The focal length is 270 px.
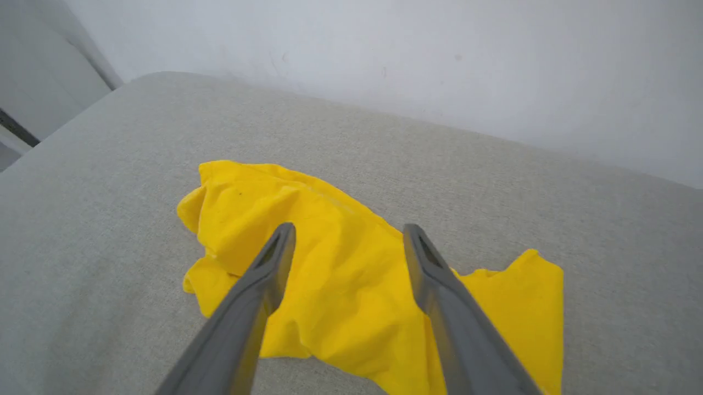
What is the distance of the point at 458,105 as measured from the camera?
49.2 cm

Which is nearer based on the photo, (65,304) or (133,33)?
(65,304)

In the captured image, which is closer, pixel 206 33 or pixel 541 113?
pixel 541 113

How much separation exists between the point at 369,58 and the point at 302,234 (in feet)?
1.319

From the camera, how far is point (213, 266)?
22.1 cm

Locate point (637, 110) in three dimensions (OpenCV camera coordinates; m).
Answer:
(0.418, -0.122, 0.374)

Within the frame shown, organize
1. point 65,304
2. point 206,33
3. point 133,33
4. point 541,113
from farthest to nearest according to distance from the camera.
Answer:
1. point 133,33
2. point 206,33
3. point 541,113
4. point 65,304

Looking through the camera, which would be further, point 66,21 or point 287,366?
point 66,21

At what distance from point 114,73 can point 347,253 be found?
1.175 meters

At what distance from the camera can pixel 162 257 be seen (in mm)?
269

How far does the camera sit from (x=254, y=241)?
21.8 cm

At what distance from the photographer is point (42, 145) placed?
0.424m

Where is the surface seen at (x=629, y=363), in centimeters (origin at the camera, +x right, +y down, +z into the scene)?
(21.7, 13.0, 19.5)

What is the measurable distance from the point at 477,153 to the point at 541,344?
0.226 m

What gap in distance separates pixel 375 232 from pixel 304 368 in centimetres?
11.9

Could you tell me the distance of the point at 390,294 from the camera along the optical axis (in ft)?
0.599

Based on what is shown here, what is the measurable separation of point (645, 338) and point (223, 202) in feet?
1.200

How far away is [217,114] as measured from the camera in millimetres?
425

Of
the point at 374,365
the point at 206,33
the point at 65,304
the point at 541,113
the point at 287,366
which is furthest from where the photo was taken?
the point at 206,33

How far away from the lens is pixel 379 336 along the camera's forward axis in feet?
0.552

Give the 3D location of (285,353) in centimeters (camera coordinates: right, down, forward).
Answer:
(-4.4, 11.1, 18.9)

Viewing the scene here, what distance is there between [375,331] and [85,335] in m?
0.276

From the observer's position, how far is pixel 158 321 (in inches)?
9.38
